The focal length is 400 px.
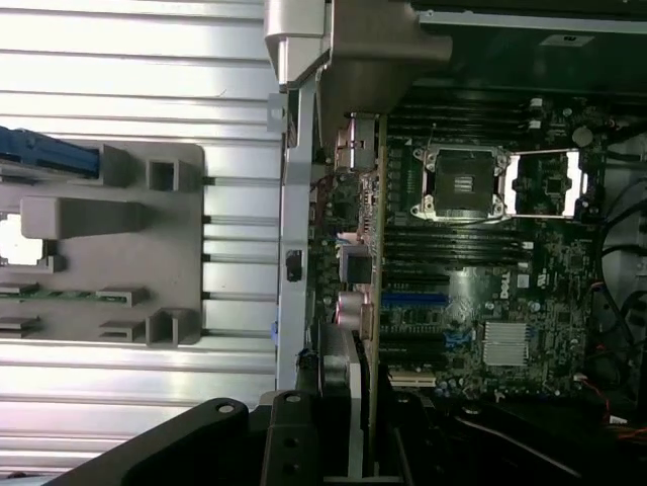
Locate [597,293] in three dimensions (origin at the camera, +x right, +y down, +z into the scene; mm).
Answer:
(281, 46, 402)

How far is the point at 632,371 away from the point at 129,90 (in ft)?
1.88

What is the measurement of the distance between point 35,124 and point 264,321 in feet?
1.02

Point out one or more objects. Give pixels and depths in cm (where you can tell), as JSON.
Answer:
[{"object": "gpu", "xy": [362, 304]}, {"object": "green memory stick", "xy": [52, 296], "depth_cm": 39.0}, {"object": "CPU socket", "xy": [461, 181], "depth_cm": 38.9}]

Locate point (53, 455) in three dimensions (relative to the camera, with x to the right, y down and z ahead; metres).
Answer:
(-0.295, 0.226, 0.430)

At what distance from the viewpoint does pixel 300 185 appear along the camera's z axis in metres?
0.24

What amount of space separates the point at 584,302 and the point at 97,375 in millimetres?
516

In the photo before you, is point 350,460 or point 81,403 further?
point 81,403

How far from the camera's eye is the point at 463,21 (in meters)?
0.24

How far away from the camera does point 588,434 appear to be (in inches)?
14.20

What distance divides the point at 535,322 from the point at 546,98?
0.728 ft

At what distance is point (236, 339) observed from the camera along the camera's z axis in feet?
1.38

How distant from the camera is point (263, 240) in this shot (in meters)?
0.41

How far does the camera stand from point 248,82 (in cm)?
40.0

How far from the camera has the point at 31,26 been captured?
39.6cm

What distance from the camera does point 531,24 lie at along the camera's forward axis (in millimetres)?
237

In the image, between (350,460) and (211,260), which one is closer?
(350,460)
